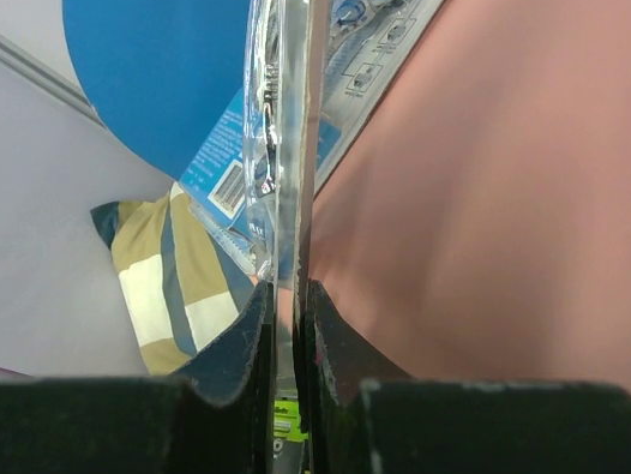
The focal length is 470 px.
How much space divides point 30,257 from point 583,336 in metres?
0.86

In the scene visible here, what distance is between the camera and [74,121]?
2.712 feet

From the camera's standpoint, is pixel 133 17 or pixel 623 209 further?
pixel 133 17

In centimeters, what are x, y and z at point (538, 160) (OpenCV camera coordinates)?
(6.9, -2.4, 14.8)

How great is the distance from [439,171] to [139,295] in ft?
2.39

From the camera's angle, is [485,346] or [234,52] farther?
[234,52]

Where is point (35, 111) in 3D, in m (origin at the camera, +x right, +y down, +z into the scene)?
(-0.483, -0.217, 0.780)

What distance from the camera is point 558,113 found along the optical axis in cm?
15.0

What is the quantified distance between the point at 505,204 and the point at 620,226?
0.105 feet

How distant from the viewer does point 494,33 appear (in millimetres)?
185

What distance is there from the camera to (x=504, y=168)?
15.5cm

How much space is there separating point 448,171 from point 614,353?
0.261ft

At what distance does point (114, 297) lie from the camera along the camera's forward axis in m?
0.88

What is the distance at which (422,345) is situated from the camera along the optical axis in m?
0.15

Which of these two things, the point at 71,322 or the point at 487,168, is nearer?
the point at 487,168

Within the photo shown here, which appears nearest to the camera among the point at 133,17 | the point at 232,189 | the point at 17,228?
the point at 232,189

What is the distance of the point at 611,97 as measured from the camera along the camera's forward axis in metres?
0.14

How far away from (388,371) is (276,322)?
35 mm

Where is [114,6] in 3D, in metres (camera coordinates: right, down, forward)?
(-0.108, -0.124, 0.243)

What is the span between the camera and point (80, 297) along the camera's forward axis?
2.751 feet

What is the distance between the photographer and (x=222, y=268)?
679mm

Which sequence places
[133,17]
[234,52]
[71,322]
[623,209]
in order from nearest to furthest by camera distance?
[623,209] < [133,17] < [234,52] < [71,322]

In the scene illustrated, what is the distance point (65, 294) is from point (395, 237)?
80.7cm
